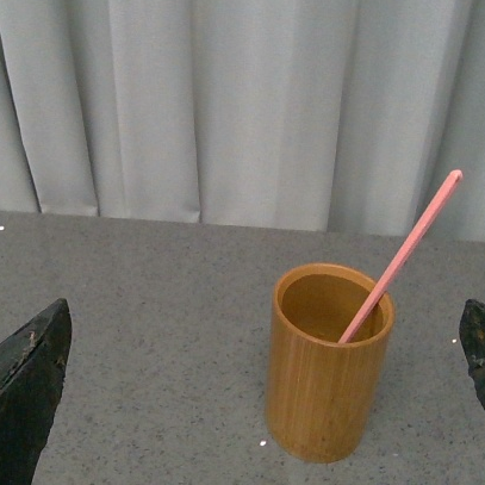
The fingertips would come level with the cup @ (321, 378) after a forward move of 14 cm.
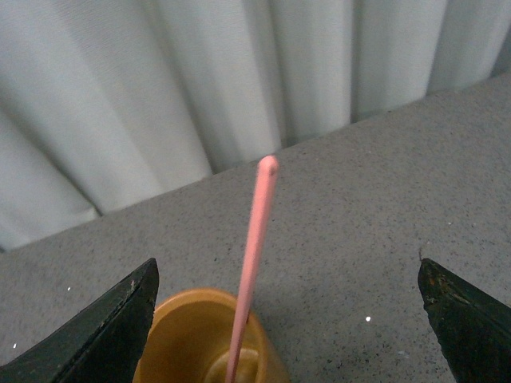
The fingertips would come level with the cup after a forward move of 6 cm.
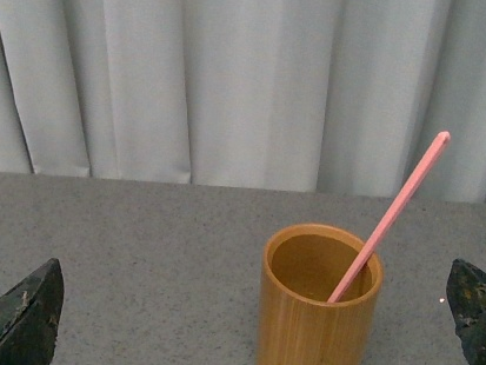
The fingertips would come level with the cup @ (310, 339) after a forward move of 14 cm.
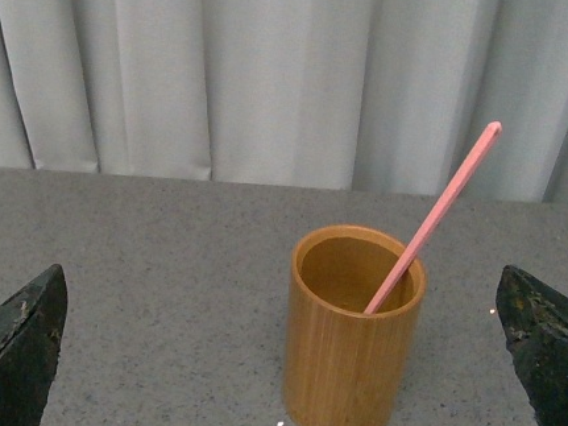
The fingertips would come level with the cup @ (347, 355) after a forward move of 14 cm.
